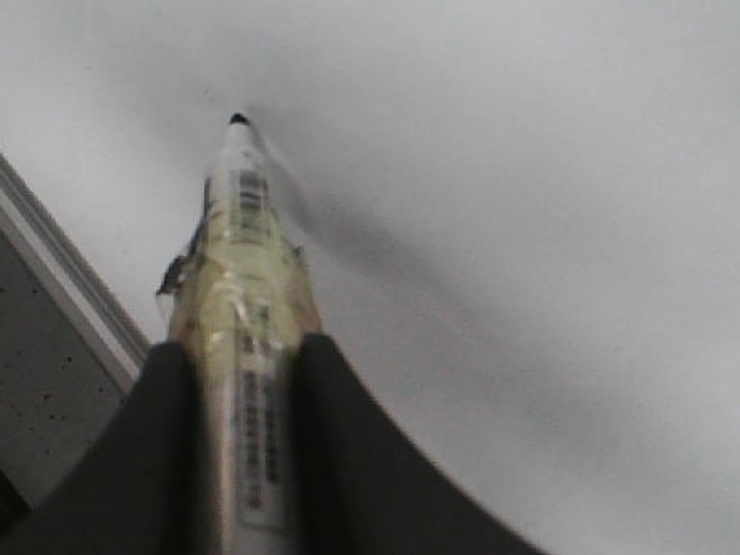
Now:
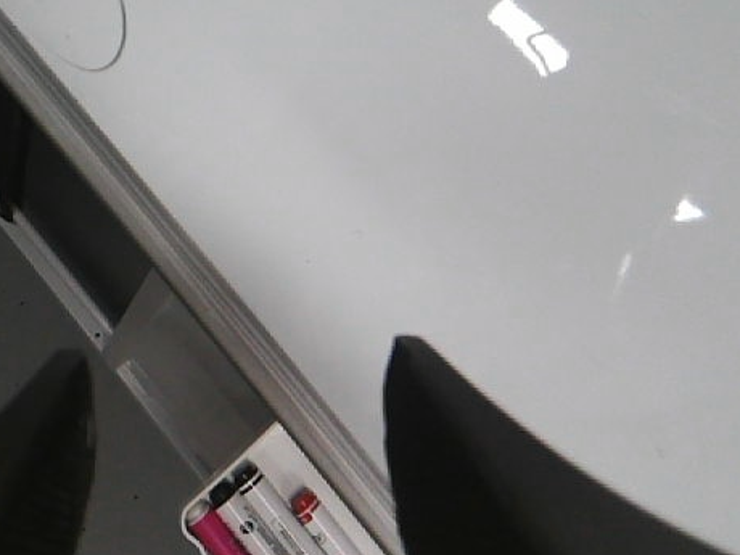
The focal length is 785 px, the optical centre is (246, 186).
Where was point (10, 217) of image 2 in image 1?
hidden
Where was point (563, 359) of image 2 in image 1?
out of view
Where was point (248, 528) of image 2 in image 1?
out of view
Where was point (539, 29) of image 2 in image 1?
out of view
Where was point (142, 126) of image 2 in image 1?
hidden
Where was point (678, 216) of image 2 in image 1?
out of view
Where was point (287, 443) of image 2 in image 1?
out of view
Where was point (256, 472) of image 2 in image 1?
out of view
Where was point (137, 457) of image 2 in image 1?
hidden
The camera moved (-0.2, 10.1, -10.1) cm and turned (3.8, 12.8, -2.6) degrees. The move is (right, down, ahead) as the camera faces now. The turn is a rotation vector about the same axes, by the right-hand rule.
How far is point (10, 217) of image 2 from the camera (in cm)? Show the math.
Same point in image 1: hidden, so can't triangulate
Estimated depth ≈ 67.0 cm
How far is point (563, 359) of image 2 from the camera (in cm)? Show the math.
Same point in image 1: out of view, so can't triangulate
Estimated depth ≈ 25.4 cm
